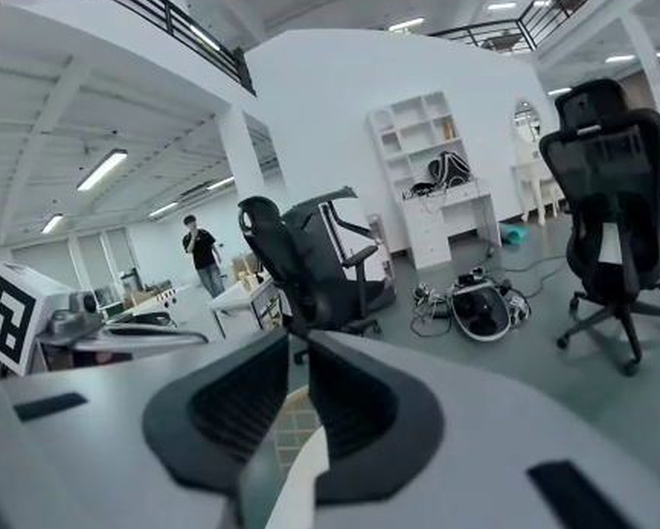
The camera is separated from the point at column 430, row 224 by 2294 mm.
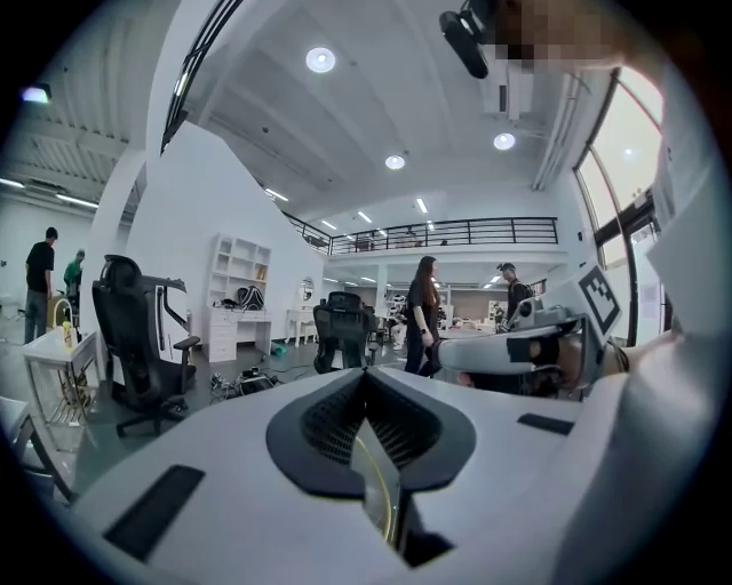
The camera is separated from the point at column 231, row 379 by 1494 mm.
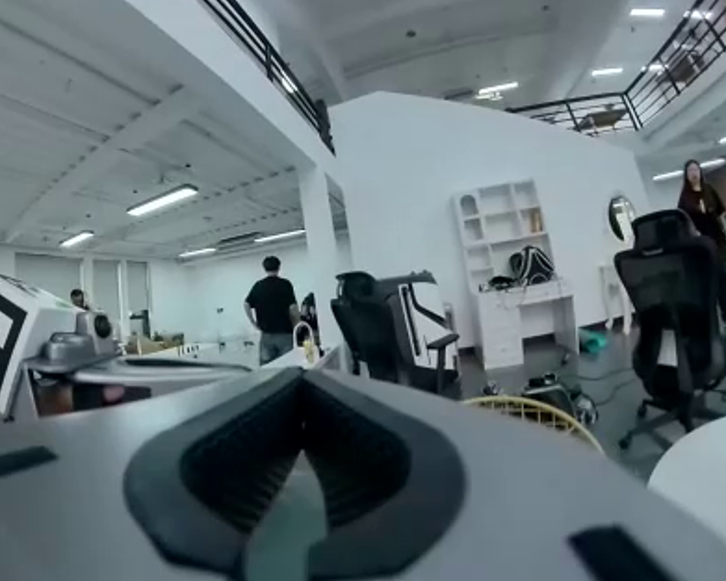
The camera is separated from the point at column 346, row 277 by 1539 mm.
